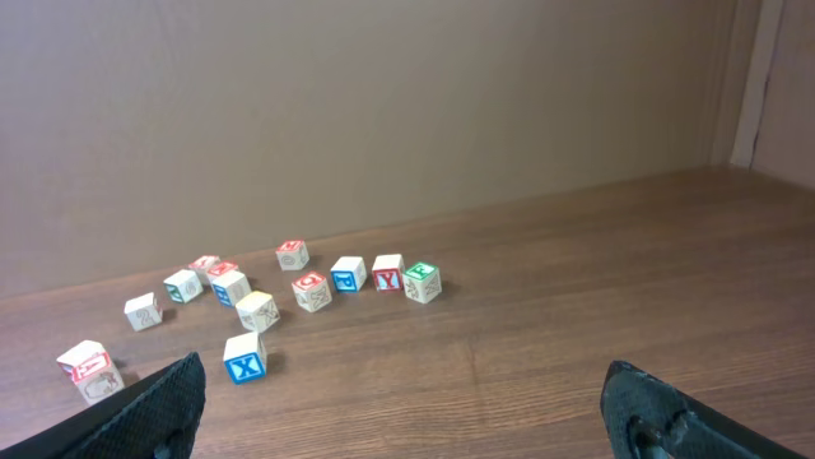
Looking at the gripper, you'd find the blue-print cube @ x=245, y=352 off to the left in this shot.
In the image, the blue-print cube @ x=245, y=352 is, relative to the red-faced cube @ x=389, y=265, on the left.
The answer for where the blue-print cube @ x=245, y=352 is vertically in the image relative to the red-faced cube @ x=389, y=265 is down.
